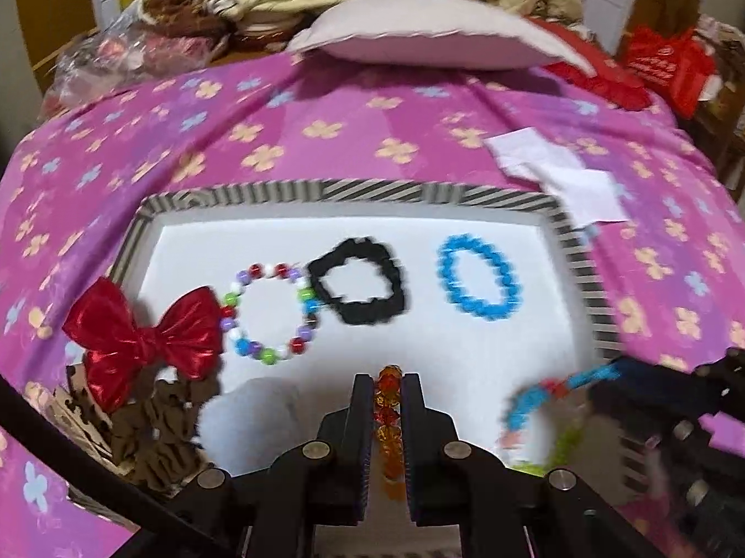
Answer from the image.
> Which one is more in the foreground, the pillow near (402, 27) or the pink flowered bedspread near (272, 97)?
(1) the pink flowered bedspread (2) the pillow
2
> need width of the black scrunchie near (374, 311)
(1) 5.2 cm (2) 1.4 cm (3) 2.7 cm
1
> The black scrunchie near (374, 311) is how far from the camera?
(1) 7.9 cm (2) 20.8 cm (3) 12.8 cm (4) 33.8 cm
2
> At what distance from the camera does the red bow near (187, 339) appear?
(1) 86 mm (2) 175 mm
2
